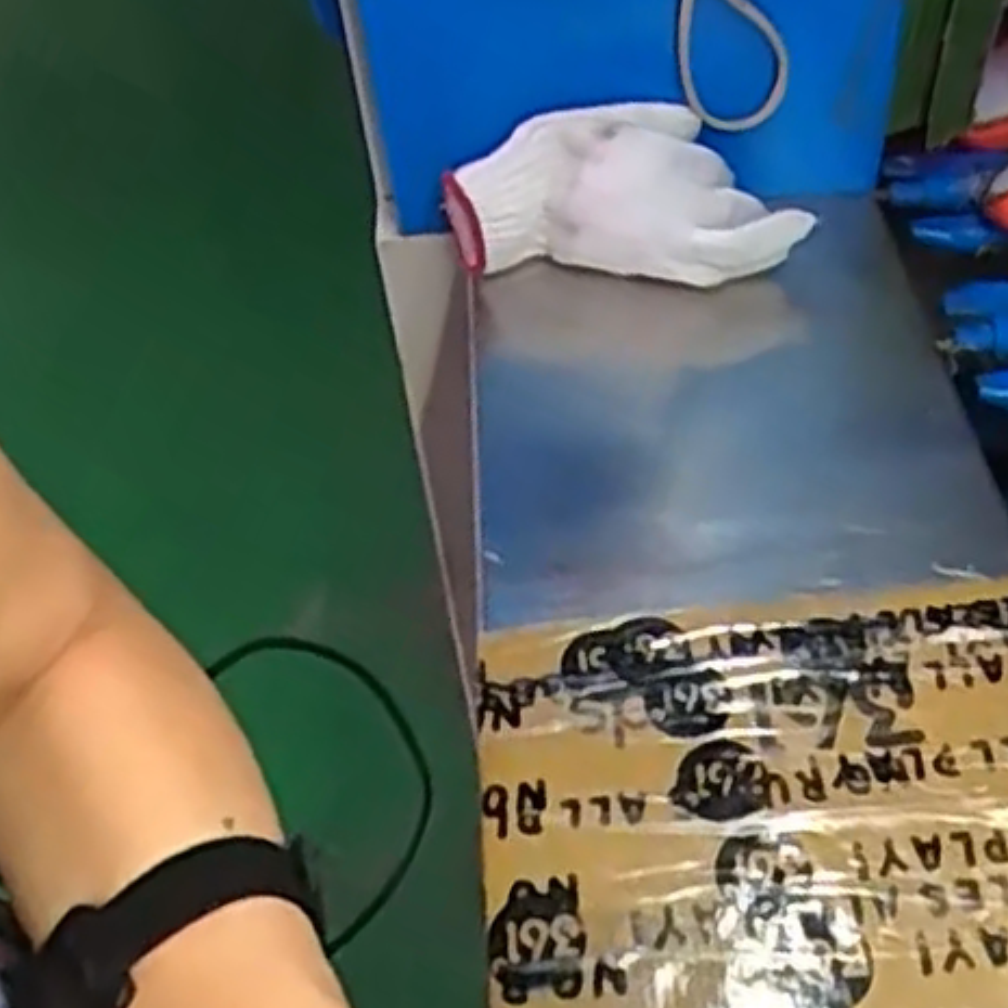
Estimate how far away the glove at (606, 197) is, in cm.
68.0
